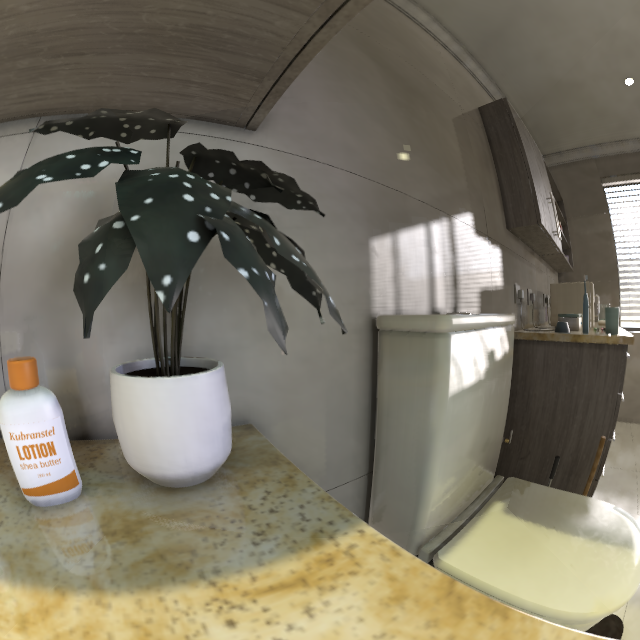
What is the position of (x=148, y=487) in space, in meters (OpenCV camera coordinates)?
(-0.161, 0.157, 0.191)

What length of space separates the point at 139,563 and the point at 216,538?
0.061 metres

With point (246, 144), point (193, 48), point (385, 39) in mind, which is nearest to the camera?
point (193, 48)

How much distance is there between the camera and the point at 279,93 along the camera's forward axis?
0.285 metres

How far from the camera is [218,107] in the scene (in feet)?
0.979

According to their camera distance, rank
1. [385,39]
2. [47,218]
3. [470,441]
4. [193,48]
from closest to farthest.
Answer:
[193,48] < [47,218] < [470,441] < [385,39]

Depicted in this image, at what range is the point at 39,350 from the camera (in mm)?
218

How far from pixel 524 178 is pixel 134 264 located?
134.7 cm

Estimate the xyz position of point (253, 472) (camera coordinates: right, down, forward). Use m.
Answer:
(-0.067, 0.155, 0.246)

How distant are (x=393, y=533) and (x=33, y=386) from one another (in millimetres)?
613

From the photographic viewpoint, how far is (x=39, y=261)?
8.48 inches

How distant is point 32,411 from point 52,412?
0.019 metres

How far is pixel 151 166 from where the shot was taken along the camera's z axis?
0.958 ft

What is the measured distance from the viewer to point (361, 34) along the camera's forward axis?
515 mm

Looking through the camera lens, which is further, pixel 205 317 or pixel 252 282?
pixel 205 317

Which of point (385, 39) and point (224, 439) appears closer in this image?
point (224, 439)

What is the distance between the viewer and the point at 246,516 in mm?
176

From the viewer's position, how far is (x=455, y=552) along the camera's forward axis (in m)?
0.339

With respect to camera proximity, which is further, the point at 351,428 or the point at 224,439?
the point at 351,428

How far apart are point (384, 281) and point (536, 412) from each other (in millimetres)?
949

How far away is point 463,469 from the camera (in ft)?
1.453

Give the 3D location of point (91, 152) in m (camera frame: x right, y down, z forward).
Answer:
(-0.168, -0.123, 0.128)

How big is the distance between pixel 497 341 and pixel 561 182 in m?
2.609
